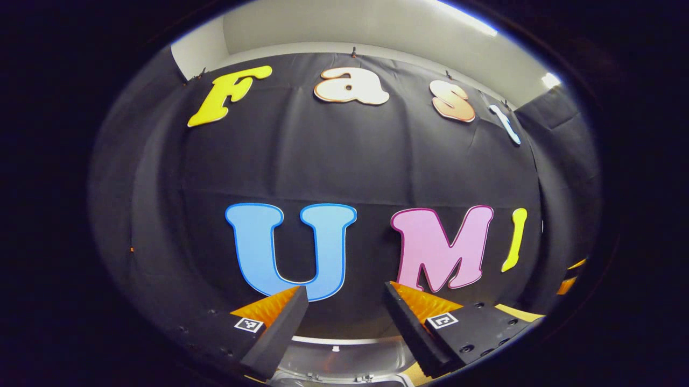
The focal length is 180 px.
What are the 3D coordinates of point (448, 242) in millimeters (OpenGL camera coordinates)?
(287, -138, -398)

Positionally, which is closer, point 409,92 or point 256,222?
point 256,222

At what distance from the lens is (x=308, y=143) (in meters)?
0.410

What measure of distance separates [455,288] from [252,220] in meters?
0.641

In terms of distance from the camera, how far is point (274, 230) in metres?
0.388

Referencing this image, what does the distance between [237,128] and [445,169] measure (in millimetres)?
626

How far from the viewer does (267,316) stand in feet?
0.243

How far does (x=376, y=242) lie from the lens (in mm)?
402

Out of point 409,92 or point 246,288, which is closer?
point 246,288

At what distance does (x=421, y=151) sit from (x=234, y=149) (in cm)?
52.1

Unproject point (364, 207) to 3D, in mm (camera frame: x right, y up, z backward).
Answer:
(46, -24, -406)

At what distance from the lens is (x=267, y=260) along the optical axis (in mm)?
377

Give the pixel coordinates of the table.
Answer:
(517, 312)

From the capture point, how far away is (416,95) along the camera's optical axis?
0.444 m

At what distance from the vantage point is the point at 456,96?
457mm

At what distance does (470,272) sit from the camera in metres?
0.391

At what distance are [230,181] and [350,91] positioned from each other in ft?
1.518
